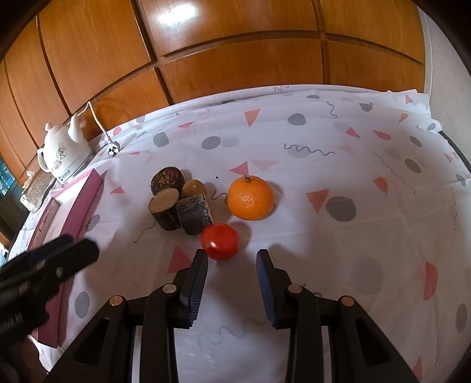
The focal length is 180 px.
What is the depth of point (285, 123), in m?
0.251
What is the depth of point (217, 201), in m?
0.181
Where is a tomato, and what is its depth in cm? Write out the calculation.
Pixel: (220, 242)
Edge pixels: (200, 242), (239, 242)
Size in the image = 239 - 200 = 39 px
True size ≈ 2.9 cm
Distance from the camera = focal length * true size / size in the image = 180 * 2.9 / 39 = 13.4 cm
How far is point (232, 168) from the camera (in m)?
0.214
